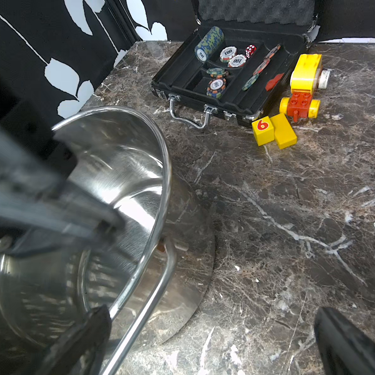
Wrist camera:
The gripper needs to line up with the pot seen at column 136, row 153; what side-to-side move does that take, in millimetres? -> 103 millimeters left
